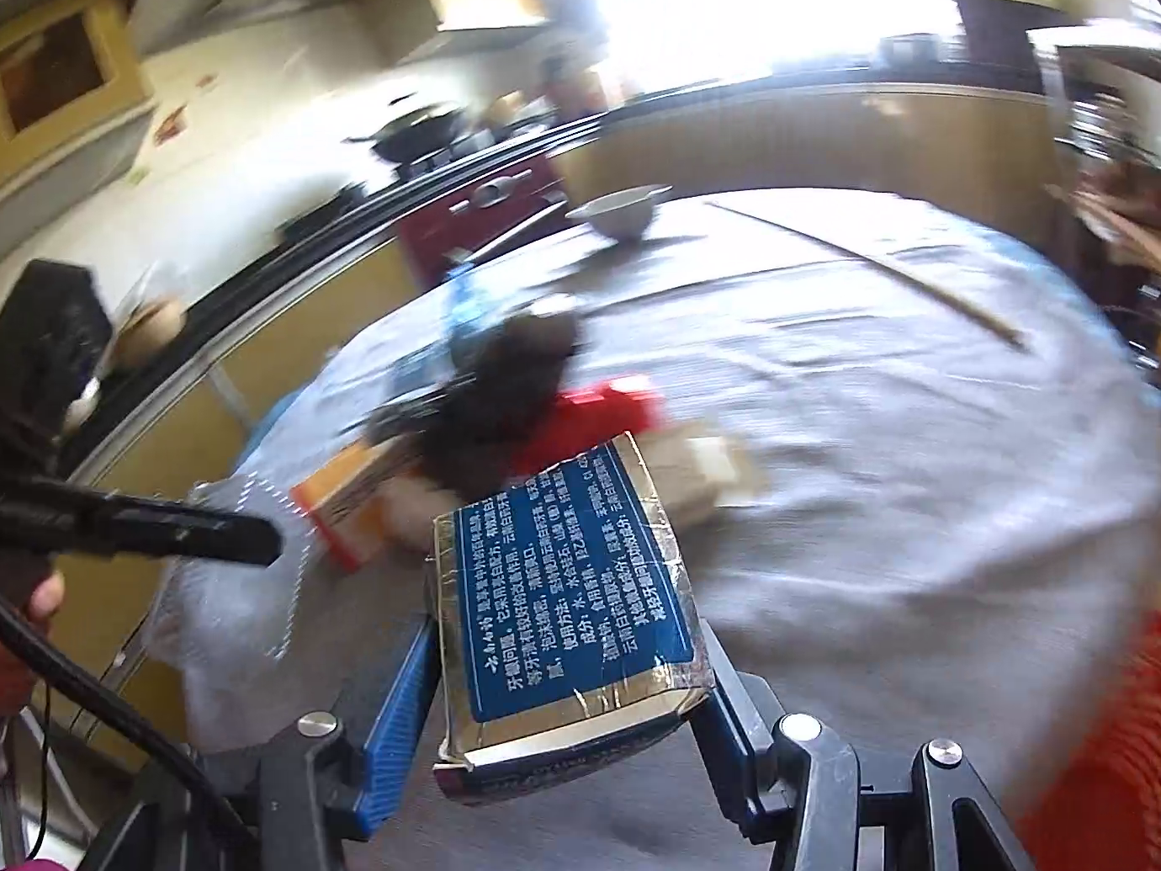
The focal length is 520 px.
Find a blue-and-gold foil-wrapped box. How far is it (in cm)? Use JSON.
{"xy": [574, 656], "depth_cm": 9.2}
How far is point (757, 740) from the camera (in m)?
0.072
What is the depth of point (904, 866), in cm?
4.9
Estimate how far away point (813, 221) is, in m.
0.461
